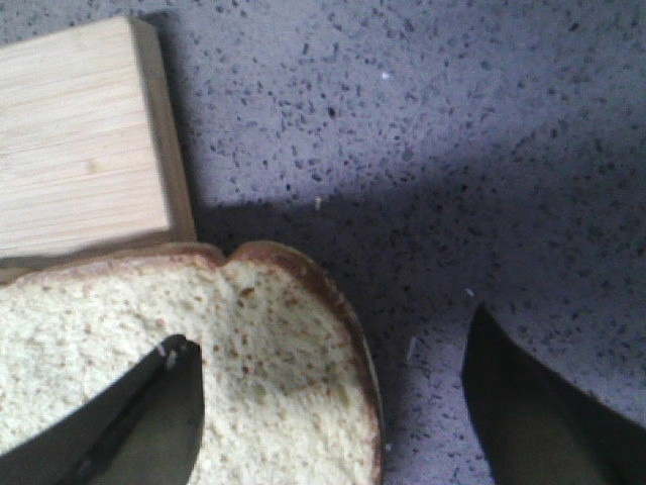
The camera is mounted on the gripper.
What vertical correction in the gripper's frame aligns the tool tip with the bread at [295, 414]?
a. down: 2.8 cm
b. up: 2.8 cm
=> a.
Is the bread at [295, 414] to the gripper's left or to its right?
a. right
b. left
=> b.
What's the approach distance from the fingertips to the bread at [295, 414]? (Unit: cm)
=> 1.7 cm
